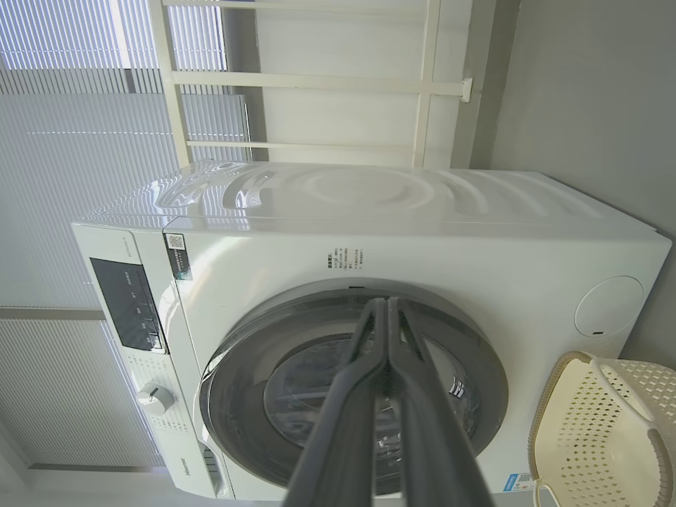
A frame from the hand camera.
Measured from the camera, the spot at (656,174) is 455 mm away.
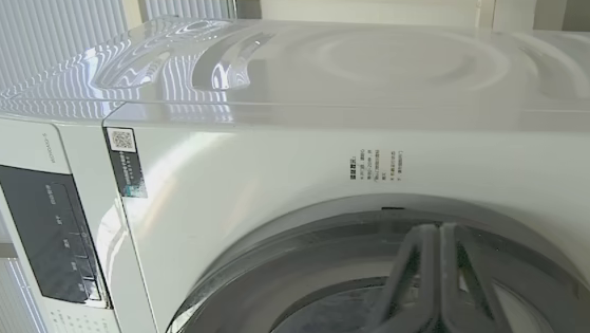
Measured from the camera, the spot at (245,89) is 506 mm away.
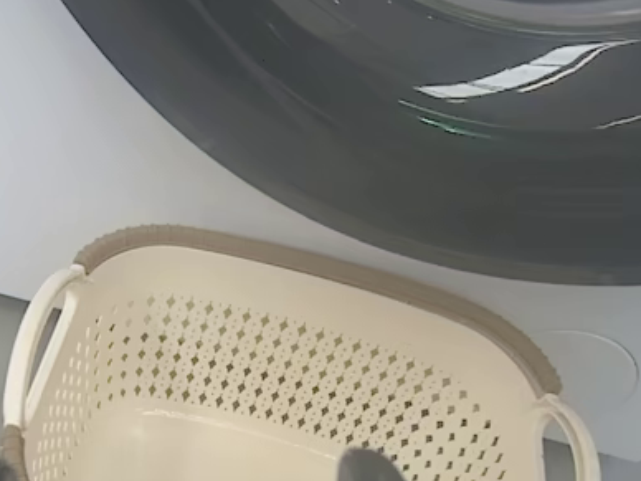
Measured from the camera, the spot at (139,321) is 480 mm away.
